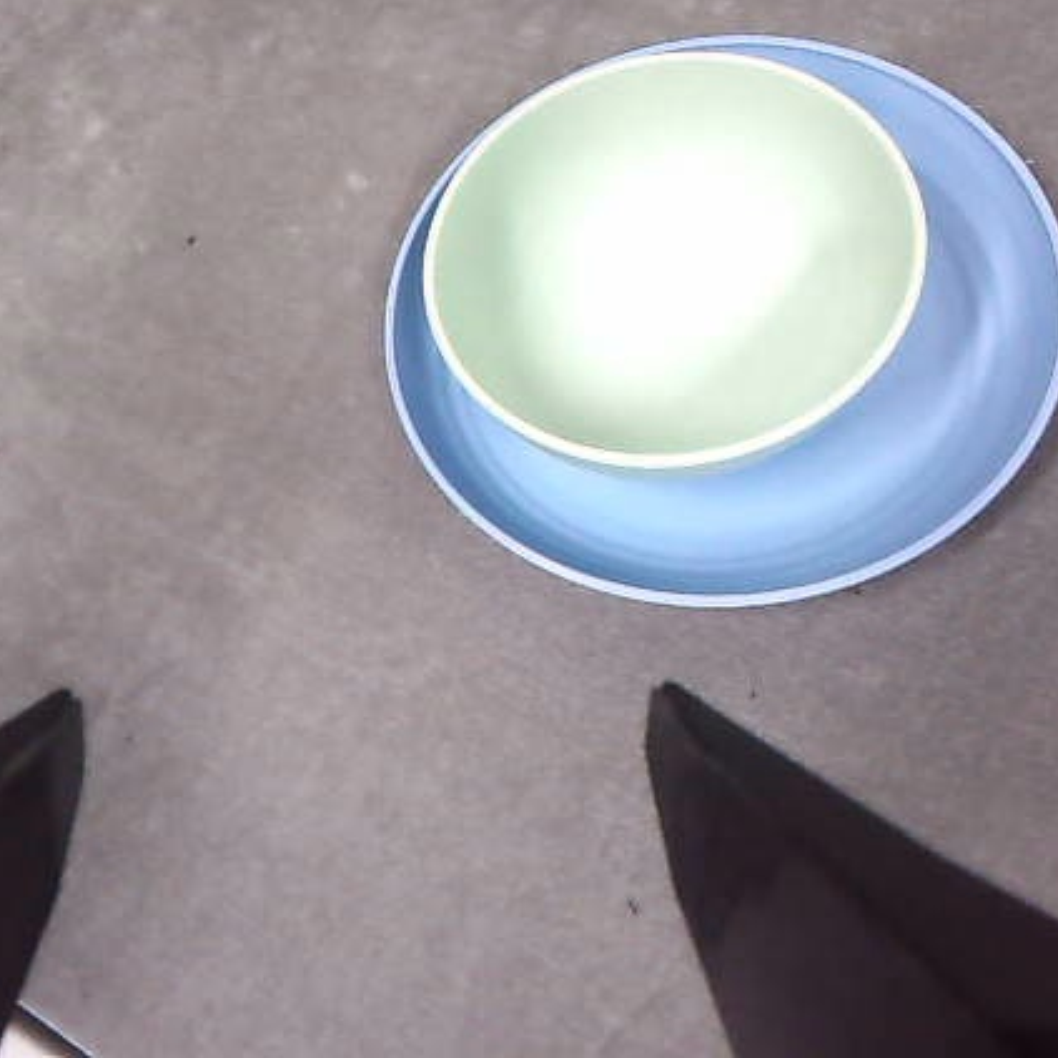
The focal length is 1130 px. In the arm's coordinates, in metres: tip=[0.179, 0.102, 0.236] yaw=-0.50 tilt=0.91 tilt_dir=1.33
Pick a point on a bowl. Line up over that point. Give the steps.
Bowl: at (670, 259)
Spot straight below the gripper: (607, 934)
Gap right in the picture ≈ 0.042 m
Gap up in the picture ≈ 0.210 m
Picture right, in the arm's axes = (cos(yaw), sin(yaw)) = (cos(-0.50), sin(-0.50)) = (0.878, -0.479)
Picture up, in the arm's axes = (-sin(yaw), cos(yaw)) = (0.479, 0.878)
Move = gap right × picture right + gap up × picture up = 0.042 × (0.878, -0.479) + 0.210 × (0.479, 0.878) = (0.137, 0.164) m
Target = tip + move = (0.179, 0.102) + (0.137, 0.164) = (0.316, 0.266) m
Length of the move = √(0.137² + 0.164²) = 0.214 m
Already lined up (within 0.02 m)? 0.214 ≥ 0.02, so no
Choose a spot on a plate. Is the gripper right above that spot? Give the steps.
Plate: at (984, 419)
Spot straight below the gripper: (607, 934)
Gap right in the picture ≈ 0.122 m
Gap up in the picture ≈ 0.134 m
Picture right, in the arm's axes = (cos(yaw), sin(yaw)) = (cos(-0.50), sin(-0.50)) = (0.878, -0.479)
Picture up, in the arm's axes = (-sin(yaw), cos(yaw)) = (0.479, 0.878)
Move = gap right × picture right + gap up × picture up = 0.122 × (0.878, -0.479) + 0.134 × (0.479, 0.878) = (0.171, 0.059) m
Target = tip + move = (0.179, 0.102) + (0.171, 0.059) = (0.350, 0.161) m
Length of the move = √(0.171² + 0.059²) = 0.181 m
Lined up (within 0.02 m)? 0.181 ≥ 0.02, so no
